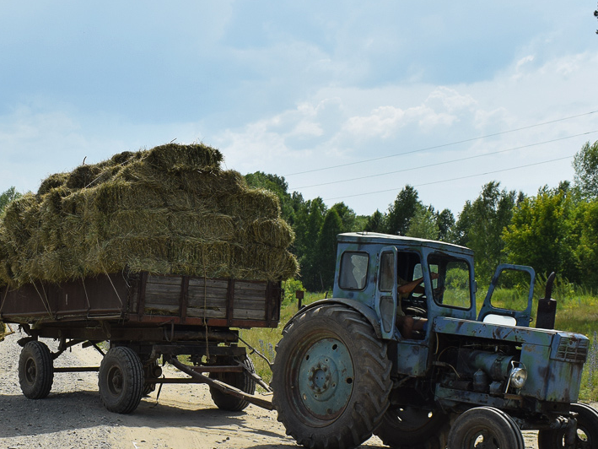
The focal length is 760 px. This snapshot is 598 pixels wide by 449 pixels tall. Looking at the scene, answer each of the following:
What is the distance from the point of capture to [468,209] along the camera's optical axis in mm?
69012

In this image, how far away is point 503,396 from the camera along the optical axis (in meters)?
7.50

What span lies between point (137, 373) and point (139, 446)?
88.9 inches

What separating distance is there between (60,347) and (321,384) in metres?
5.36

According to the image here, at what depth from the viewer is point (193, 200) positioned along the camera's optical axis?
10601mm

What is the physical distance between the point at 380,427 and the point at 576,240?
53.8 metres

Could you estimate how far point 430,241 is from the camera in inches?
339

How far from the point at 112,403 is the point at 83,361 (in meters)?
9.84

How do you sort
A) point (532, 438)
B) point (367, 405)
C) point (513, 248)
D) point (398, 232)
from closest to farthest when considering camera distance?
point (367, 405) < point (532, 438) < point (513, 248) < point (398, 232)

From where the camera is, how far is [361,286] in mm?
8817

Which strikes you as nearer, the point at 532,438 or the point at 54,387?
the point at 532,438

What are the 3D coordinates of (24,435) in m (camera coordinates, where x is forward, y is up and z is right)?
(8.70, -2.44, -3.18)

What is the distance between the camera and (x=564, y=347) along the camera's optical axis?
24.1 ft

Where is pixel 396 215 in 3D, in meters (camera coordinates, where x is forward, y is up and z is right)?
(69.92, 0.81, 8.94)

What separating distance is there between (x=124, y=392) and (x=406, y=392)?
3915 millimetres

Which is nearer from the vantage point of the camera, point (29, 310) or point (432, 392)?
point (432, 392)

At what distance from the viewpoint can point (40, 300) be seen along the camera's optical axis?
12.0 metres

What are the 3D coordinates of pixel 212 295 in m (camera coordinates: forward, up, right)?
(10.56, -0.99, -1.22)

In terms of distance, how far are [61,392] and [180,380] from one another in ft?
11.0

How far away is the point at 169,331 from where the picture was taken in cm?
1055

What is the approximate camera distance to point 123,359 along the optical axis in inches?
407

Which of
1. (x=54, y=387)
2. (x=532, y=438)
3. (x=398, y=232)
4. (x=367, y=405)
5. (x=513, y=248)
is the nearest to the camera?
(x=367, y=405)

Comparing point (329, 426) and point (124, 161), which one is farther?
point (124, 161)
